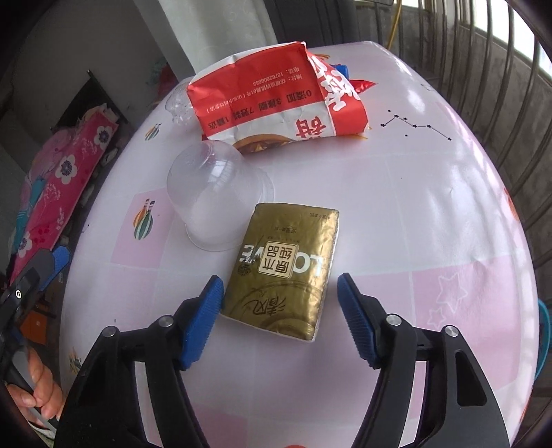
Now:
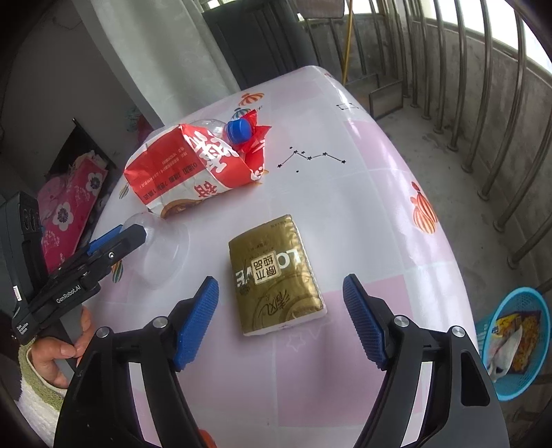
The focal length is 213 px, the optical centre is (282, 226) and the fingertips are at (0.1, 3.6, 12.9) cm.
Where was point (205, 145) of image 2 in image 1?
[325, 74]
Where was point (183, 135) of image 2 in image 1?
[305, 52]
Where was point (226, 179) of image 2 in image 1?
[339, 120]
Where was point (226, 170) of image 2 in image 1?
[343, 110]
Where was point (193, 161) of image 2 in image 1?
[307, 88]
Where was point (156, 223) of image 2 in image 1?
[236, 157]
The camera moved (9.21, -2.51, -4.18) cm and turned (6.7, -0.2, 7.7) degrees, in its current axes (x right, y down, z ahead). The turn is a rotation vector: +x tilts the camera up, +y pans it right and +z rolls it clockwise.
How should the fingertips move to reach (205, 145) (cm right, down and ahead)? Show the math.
Match in image 1: (325, 74)
Lens distortion: too large to triangulate
Estimated depth ≈ 18.3 cm
Right of the camera ≈ -7.3 cm
Down from the camera ≈ -7.7 cm
Offset = (right, down, depth) - fingertips = (-7.3, -7.7, 18.3) - (0.1, 3.6, 12.9) = (-7.4, -11.3, 5.4) cm
Between the fingers? no
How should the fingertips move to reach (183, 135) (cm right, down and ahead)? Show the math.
Match in image 1: (305, 52)
Lens distortion: too large to triangulate
Estimated depth ≈ 16.7 cm
Right of the camera ≈ -9.0 cm
Down from the camera ≈ -8.4 cm
Offset = (right, down, depth) - fingertips = (-9.0, -8.4, 16.7) - (0.1, 3.6, 12.9) = (-9.1, -12.0, 3.8) cm
Between the fingers? no
